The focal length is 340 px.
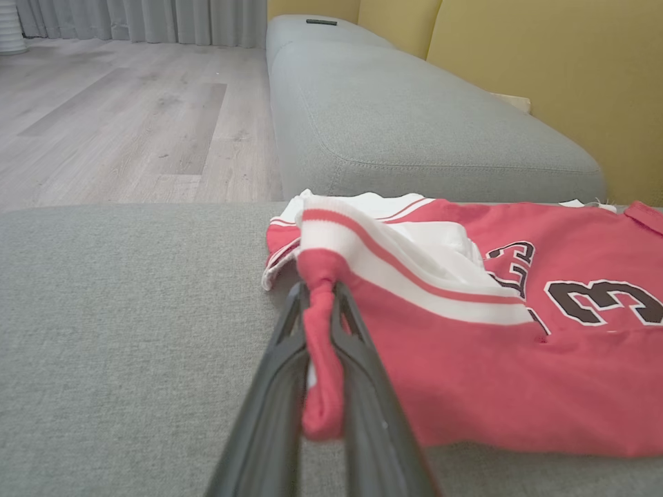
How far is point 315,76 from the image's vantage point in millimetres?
845

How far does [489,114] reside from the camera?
688 mm

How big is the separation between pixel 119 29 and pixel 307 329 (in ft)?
12.701

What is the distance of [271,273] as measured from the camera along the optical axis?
0.213 metres

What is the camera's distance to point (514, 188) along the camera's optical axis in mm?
571

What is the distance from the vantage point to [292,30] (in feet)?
5.013

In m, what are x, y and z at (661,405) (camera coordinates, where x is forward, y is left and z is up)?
(0.167, -0.170, -0.080)

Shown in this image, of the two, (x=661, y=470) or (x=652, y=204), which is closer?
(x=661, y=470)

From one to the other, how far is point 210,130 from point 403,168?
3.825ft

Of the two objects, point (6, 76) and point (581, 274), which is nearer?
point (581, 274)

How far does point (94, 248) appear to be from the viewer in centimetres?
24.1

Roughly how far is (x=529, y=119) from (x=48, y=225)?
855 mm

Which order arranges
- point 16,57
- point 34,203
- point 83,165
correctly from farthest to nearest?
point 16,57 > point 83,165 > point 34,203

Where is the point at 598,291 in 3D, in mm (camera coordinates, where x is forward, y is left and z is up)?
(239, -188, -31)

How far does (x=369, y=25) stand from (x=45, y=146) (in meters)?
1.861

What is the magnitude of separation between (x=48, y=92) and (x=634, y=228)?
2295 millimetres

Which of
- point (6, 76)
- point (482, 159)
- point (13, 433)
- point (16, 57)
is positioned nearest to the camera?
point (13, 433)

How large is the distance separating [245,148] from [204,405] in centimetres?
128.9

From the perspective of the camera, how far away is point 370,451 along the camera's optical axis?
58mm

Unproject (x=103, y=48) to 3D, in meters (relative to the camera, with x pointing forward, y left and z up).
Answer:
(2.579, 1.789, 1.579)

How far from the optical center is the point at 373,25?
202.6cm

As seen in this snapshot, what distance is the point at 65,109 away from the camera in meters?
1.465

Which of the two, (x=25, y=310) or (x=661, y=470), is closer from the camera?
(x=661, y=470)
